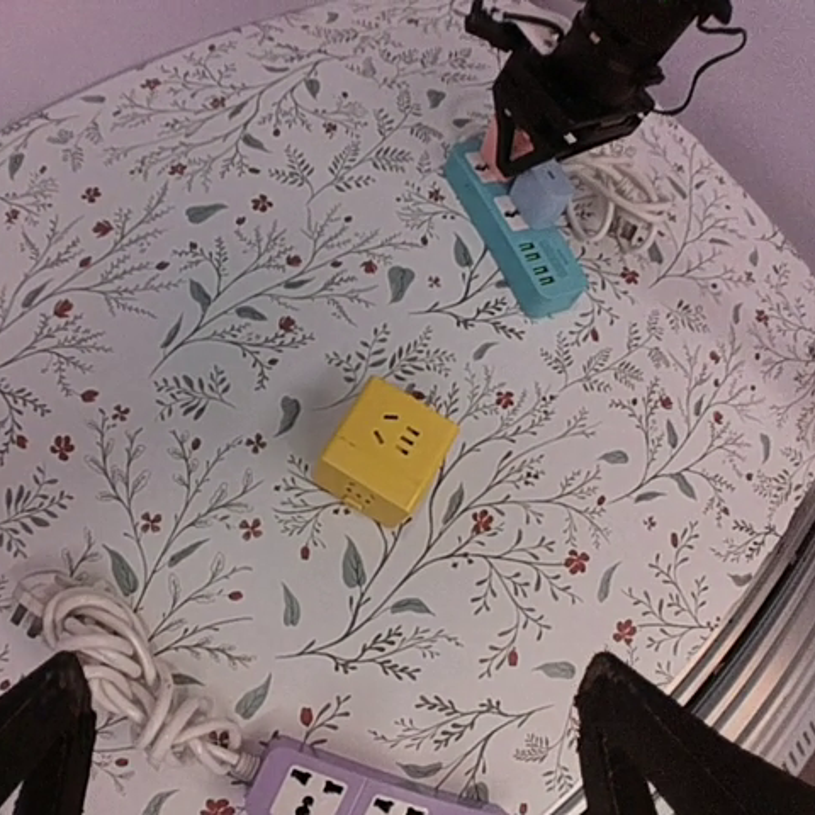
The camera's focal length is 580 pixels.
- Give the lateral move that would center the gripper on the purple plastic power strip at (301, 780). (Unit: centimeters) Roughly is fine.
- My estimate is 2cm to the left.
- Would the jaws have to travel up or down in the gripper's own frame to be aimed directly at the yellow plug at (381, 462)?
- Go down.
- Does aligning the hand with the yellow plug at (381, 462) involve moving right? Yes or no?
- yes
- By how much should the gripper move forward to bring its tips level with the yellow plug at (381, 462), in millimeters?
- Around 202mm to go.
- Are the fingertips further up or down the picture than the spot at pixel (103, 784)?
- The fingertips are further up in the picture.
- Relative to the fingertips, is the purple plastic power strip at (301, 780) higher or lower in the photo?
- In the photo, the purple plastic power strip at (301, 780) appears lower than the fingertips.
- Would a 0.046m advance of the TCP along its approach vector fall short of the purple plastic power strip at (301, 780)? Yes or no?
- yes
